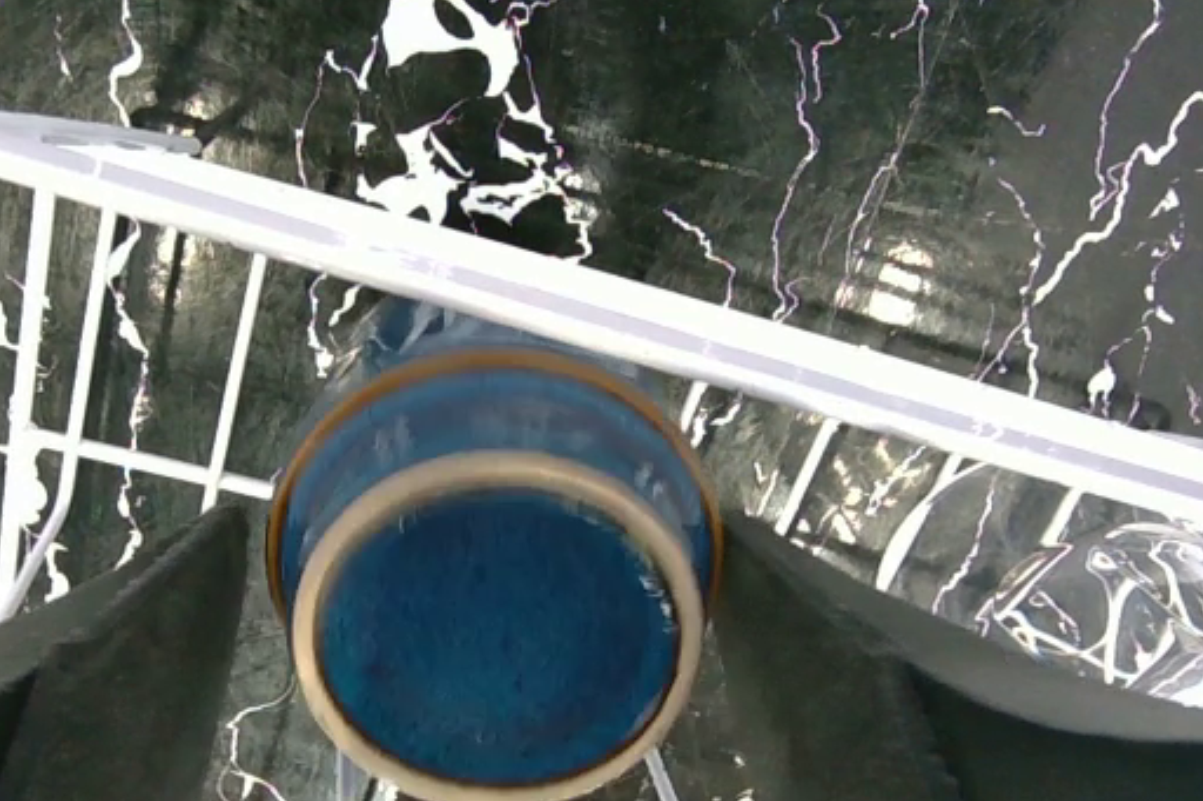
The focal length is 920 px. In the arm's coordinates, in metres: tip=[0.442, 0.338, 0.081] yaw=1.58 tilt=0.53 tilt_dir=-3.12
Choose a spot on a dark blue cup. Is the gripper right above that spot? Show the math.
Dark blue cup: at (499, 614)
Spot straight below the gripper: (472, 531)
Offset right in the image ~ 0.004 m
Offset up in the image ~ 0.011 m (measured in the arm's xy plane; from this camera angle, the point appears below the landing spot)
Image right, in the arm's axes = (cos(yaw), sin(yaw)) = (cos(1.58), sin(1.58)) = (-0.009, 1.000)
Image up, in the arm's axes = (-sin(yaw), cos(yaw)) = (-1.000, -0.009)
Move = offset right * image right + offset up * image up = 0.004 * (-0.009, 1.000) + 0.011 * (-1.000, -0.009) = (-0.011, 0.004) m
Target = tip + move = (0.442, 0.338) + (-0.011, 0.004) = (0.431, 0.342) m
Distance to move = sqrt((-0.011)**2 + 0.004**2) = 0.012 m
Lined up (within 0.02 m)? 0.012 < 0.02, so yes
